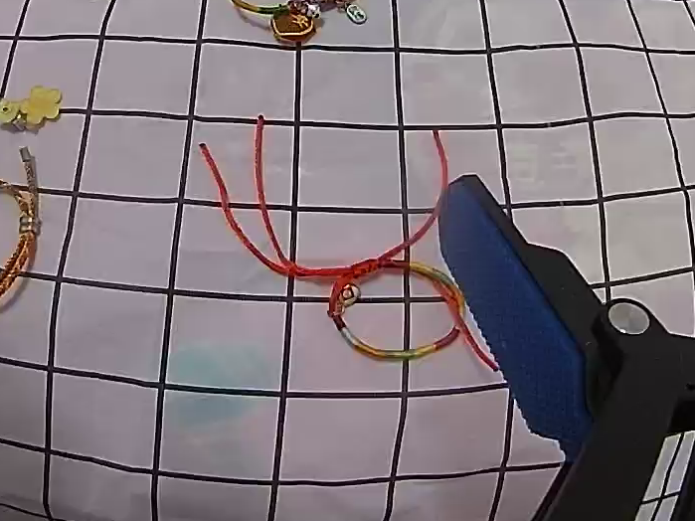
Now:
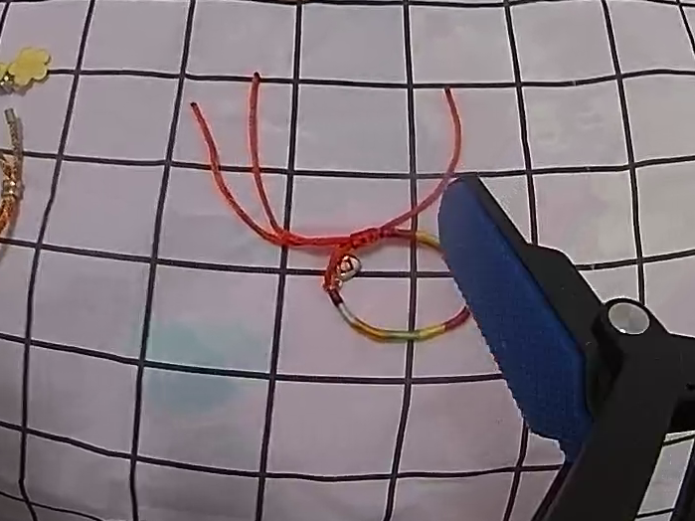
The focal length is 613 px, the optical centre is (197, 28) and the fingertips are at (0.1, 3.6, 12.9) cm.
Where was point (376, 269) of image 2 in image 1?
[374, 295]
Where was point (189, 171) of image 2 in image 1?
[200, 208]
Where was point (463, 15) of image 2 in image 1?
[449, 61]
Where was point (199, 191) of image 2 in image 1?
[210, 227]
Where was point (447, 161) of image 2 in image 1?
[435, 198]
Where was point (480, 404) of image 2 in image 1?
[468, 413]
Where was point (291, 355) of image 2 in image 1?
[299, 375]
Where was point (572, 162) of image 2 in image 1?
[547, 197]
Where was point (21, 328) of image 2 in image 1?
[44, 357]
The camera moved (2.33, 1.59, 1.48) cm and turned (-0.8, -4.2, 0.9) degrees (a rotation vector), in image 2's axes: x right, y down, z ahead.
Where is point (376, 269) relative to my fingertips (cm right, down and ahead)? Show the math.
Match in image 1: (374, 295)
Lens distortion: too large to triangulate
Depth ≈ 19.8 cm
Right of the camera ≈ 6.3 cm
Down from the camera ≈ 8.5 cm
Offset = (right, down, depth) − fingertips = (6.3, 8.5, 19.8) − (0.1, 3.6, 12.9) = (6.2, 4.9, 6.9) cm
Between the fingers? no
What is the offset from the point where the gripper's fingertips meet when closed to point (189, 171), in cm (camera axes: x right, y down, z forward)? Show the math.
Match in image 1: (200, 208)
Lens distortion: small
Corrected for the turn = (200, 208) rotated by (0.8, 4.2, -0.9) degrees = (248, 199)
Shift in x = 248 − 189 = 59 px
Pixels from centre = 248 − 197 = 51 px
Depth = (focal length × move right − pixels from centre × move ahead) / shift = (613 × 2.33 − 51 × 1.48) / 59 = (1428.29 − 75.48) / 59 = 1352.81 / 59 = 22.9 cm
Right of the camera = (x − centre x) × depth / focal length = (189 − 197) × 22.9 / 613 = -0.3 cm
Down from the camera = (y − centre y) × depth / focal length = (171 − 28) × 22.9 / 613 = 5.3 cm
Offset = (right, down, depth) − fingertips = (-0.3, 5.3, 22.9) − (0.1, 3.6, 12.9) = (-0.4, 1.7, 10.0) cm
Between the fingers? no
